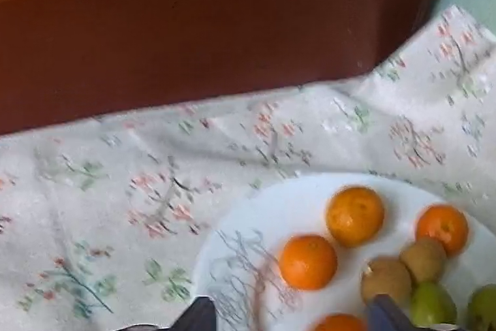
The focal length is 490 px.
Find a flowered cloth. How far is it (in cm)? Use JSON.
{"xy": [71, 232], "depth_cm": 24.2}
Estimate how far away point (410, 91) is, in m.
0.387
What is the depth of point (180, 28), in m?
0.282
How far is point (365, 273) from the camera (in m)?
0.248
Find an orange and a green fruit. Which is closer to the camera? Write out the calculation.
Orange: at (354, 211), depth ≈ 26.5 cm
Green fruit: at (491, 309), depth ≈ 23.8 cm
Compare the depths: 23.8 < 26.5
Closer to the camera: green fruit
